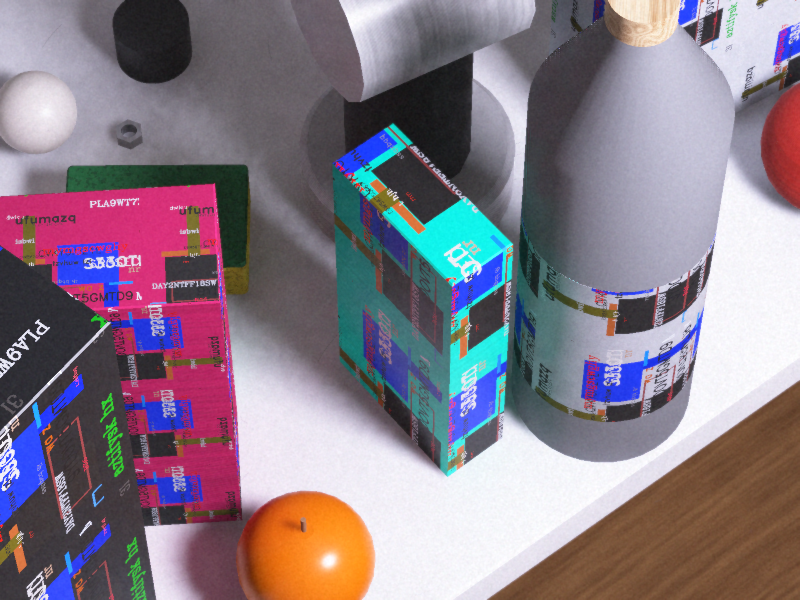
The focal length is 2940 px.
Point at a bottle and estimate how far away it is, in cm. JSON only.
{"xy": [617, 231], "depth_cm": 125.0}
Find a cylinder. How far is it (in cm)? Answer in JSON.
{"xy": [152, 39], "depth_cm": 152.3}
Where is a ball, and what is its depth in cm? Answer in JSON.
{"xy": [36, 112], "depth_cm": 148.5}
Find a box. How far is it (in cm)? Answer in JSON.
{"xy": [421, 298], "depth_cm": 130.9}
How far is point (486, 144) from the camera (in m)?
1.478
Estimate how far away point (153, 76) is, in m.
1.537
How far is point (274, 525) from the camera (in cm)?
133.9
